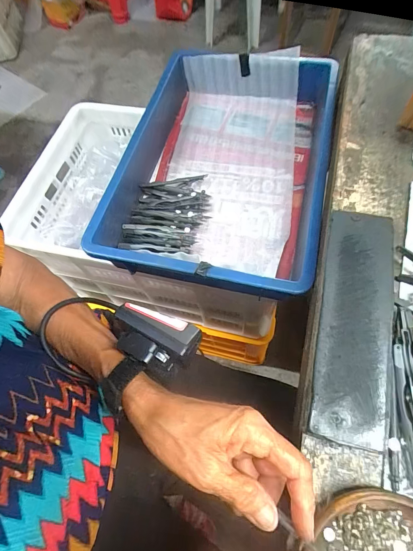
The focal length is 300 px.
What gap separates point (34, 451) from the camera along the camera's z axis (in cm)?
22.0

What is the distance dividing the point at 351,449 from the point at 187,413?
13.5 centimetres

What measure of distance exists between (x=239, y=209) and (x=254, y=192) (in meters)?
0.040

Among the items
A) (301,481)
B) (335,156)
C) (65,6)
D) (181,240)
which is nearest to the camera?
(301,481)

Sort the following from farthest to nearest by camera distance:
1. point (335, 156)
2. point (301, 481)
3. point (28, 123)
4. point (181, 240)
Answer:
1. point (28, 123)
2. point (181, 240)
3. point (335, 156)
4. point (301, 481)

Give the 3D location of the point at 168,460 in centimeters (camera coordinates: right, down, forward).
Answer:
(-2.4, 11.6, 18.9)

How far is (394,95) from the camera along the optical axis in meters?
0.385

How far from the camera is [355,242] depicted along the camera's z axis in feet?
0.961

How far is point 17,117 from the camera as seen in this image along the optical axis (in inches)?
53.10

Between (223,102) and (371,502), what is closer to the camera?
(371,502)

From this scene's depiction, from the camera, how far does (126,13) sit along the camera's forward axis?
4.402 feet

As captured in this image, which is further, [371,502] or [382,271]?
[382,271]

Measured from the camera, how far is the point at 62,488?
24.0cm

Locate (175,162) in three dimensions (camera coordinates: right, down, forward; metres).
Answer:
(-0.054, -0.196, 0.521)

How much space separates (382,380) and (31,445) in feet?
0.894

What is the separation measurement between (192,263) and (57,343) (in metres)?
0.164

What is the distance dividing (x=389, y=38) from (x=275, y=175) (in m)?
0.248

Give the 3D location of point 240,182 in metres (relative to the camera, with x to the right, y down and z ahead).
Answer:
(0.055, -0.151, 0.490)

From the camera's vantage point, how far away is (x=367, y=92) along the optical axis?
391mm

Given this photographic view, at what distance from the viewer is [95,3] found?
4.637 feet

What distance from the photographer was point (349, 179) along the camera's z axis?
337 millimetres

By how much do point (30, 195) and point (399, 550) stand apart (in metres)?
0.650

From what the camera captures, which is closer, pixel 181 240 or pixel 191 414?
pixel 191 414
